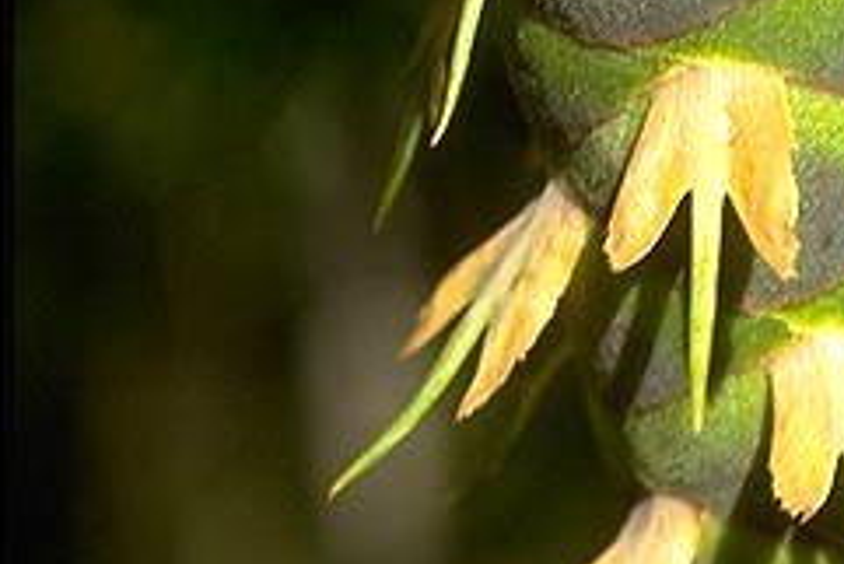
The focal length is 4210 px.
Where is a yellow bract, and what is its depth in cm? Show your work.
Pixel: (709, 169)
Endpoints: (698, 429), (726, 64)
Apparent size = sqrt((726 - 698)**2 + (429 - 64)**2) = 366 px
Real size ~ 1.4 cm
Depth = focal length * real size / apparent size = 4210 * 1.4 / 366 = 16.1 cm
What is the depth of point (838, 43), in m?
0.169
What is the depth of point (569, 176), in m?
0.175
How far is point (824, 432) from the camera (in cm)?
17.0
